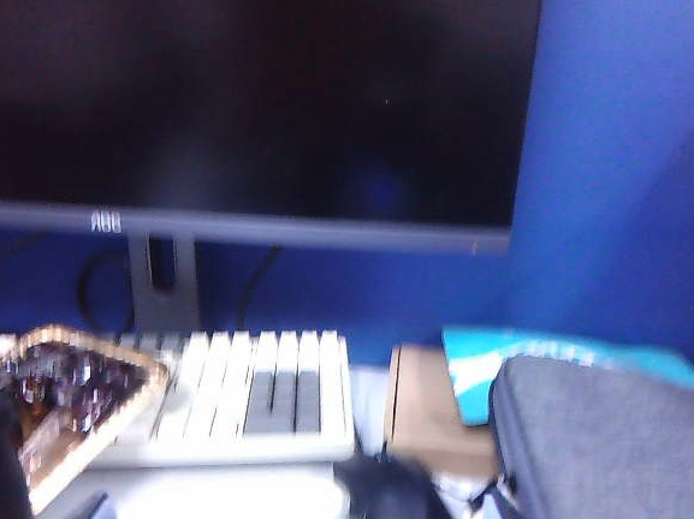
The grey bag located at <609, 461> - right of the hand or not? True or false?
true
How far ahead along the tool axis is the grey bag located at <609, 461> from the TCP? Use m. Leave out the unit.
0.142
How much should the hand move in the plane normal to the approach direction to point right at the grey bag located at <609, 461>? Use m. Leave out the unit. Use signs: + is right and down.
[0.146, 0.158]
